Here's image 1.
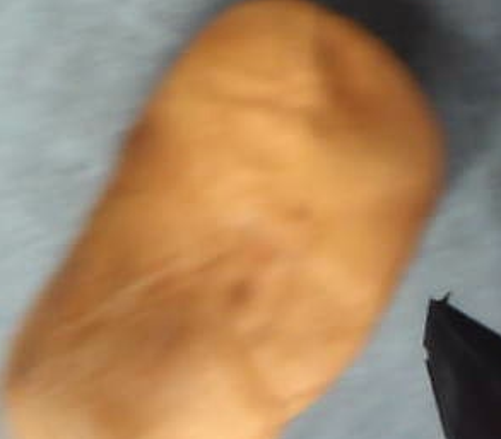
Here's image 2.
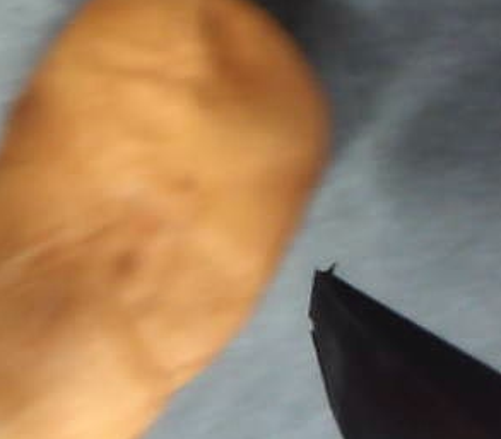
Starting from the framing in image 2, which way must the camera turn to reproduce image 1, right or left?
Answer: left
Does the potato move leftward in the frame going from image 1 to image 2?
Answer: yes
